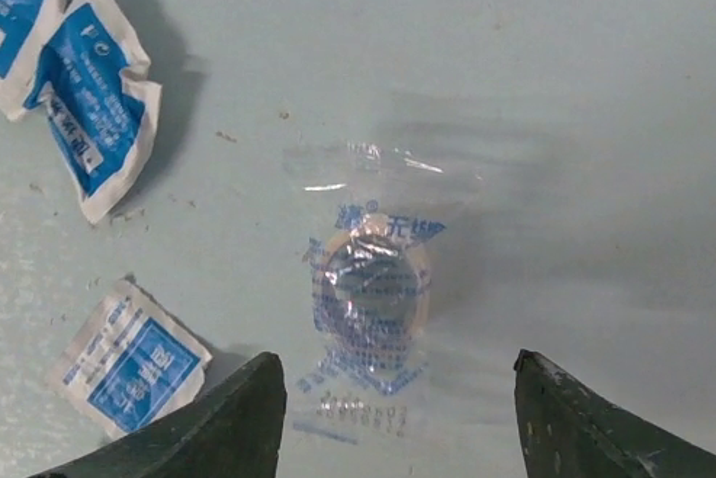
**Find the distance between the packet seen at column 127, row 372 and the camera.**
From where the picture was taken, the packet seen at column 127, row 372 is about 8 inches away.

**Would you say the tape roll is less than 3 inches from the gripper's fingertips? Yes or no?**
yes

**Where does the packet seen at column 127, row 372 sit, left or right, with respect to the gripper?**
Compared with the jaws, the packet seen at column 127, row 372 is off to the left.

